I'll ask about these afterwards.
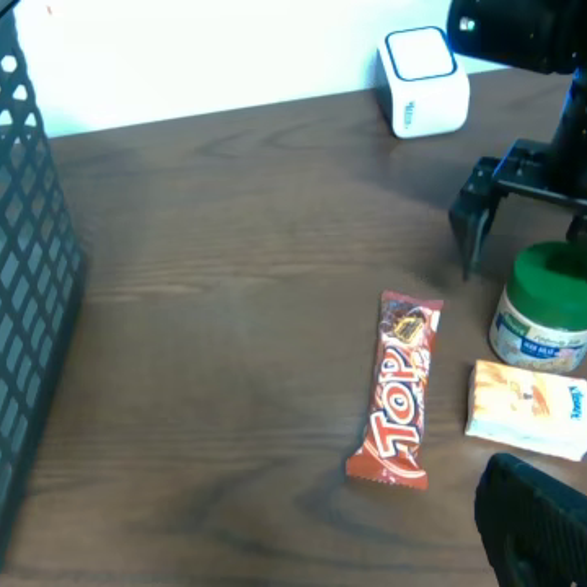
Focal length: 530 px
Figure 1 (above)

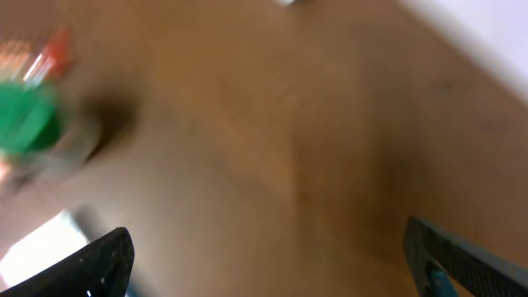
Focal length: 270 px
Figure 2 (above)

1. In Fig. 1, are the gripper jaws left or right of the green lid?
Left.
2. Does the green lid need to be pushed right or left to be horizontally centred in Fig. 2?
Right.
